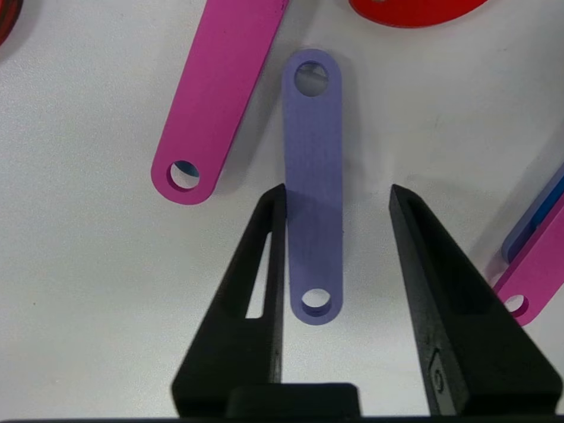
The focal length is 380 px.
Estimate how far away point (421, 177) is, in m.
0.131
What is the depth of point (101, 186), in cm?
12.6
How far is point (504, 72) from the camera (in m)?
0.121
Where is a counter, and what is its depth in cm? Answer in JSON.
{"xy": [51, 267], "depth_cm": 13.4}
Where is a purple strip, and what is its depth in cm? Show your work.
Location: (313, 178)
Opposite edges: (311, 48), (317, 325)
Size in the image = sqrt((317 - 311)^2 + (325 - 48)^2) = 277 px
Actual size ≈ 8.7 cm
Distance from the camera = focal length * actual size / size in the image = 380 * 8.7 / 277 = 11.9 cm
